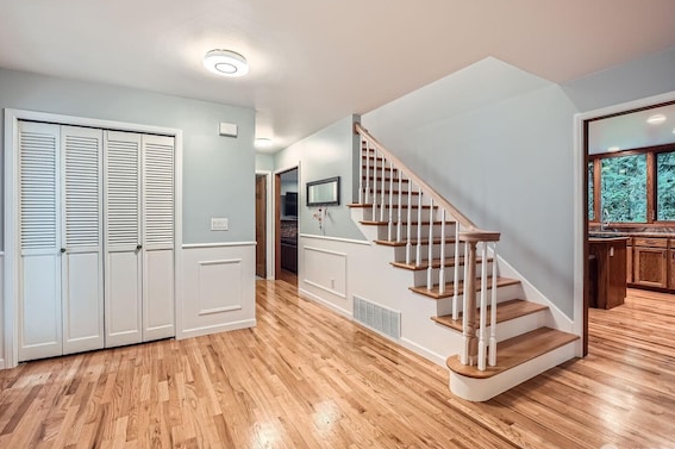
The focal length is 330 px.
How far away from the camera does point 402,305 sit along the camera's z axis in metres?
3.06

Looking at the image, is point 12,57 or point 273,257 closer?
point 12,57

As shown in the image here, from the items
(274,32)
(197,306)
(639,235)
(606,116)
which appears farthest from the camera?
(639,235)

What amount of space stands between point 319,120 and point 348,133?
1.42 ft

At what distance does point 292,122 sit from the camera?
408 centimetres

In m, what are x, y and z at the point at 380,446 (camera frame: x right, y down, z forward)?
(0.22, 1.15, 1.73)

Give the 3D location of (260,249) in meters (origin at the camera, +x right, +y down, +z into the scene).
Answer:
(-1.50, 0.48, 6.29)

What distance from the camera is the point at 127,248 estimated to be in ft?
9.66

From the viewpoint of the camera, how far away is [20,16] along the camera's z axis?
184cm

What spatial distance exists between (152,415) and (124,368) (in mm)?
815

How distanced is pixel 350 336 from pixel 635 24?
10.2 ft

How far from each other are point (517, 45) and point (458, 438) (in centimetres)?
245

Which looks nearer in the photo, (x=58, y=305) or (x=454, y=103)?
(x=58, y=305)

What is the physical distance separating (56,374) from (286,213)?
6263 mm

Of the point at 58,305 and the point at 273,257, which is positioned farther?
the point at 273,257

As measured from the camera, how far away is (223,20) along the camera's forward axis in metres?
1.93

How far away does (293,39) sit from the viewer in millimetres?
2164

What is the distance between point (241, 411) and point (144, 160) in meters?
2.33

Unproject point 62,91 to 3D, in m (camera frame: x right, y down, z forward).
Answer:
(-2.31, -1.12, 2.67)

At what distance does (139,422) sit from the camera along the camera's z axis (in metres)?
1.89

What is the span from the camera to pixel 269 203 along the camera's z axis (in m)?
6.03

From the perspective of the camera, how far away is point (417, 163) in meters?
4.48

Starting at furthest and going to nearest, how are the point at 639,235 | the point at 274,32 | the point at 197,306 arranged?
the point at 639,235 > the point at 197,306 > the point at 274,32
